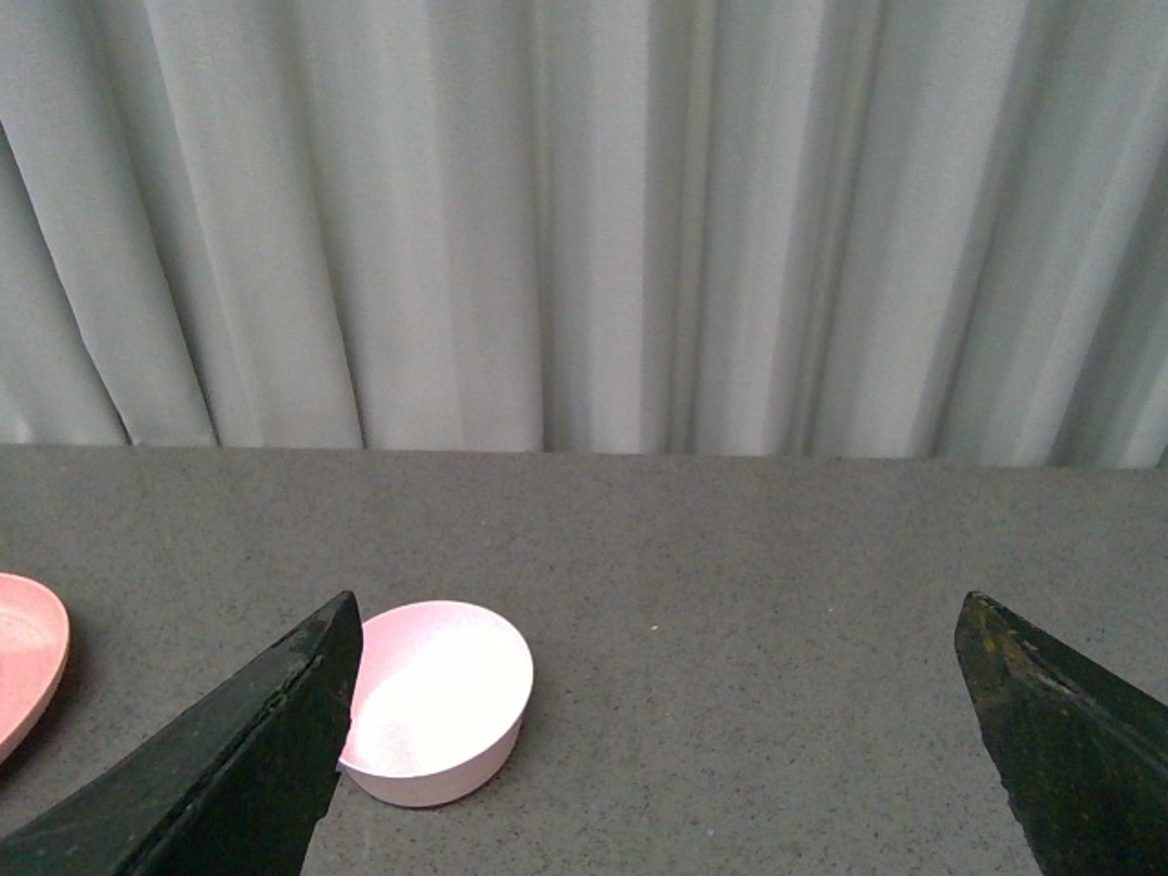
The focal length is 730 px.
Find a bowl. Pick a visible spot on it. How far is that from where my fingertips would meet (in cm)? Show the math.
Where the fingertips would meet: pixel (642, 610), depth ≈ 10.0 cm
Bowl: pixel (438, 694), depth ≈ 44.9 cm
Forward = object depth − fingertip depth = 44.9 − 10.0 = 34.9 cm
Right of the fingertips ≈ -9.8 cm
Down from the fingertips ≈ 13.1 cm
Total distance = √(forward² + right² + down²) = √(34.9² + (-9.8)² + 13.1²) = 38.5 cm
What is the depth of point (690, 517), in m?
0.608
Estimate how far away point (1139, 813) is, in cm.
7.1
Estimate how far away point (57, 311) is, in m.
0.630
